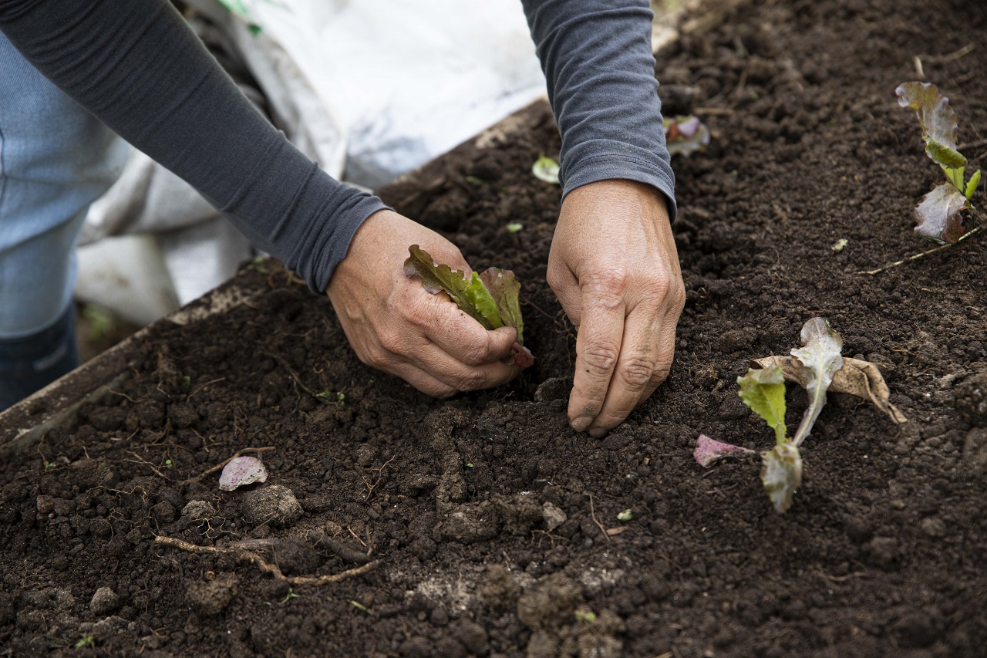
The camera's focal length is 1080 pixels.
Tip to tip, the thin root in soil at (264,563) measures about 14 cm.
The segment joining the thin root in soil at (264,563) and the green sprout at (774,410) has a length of 34 cm.
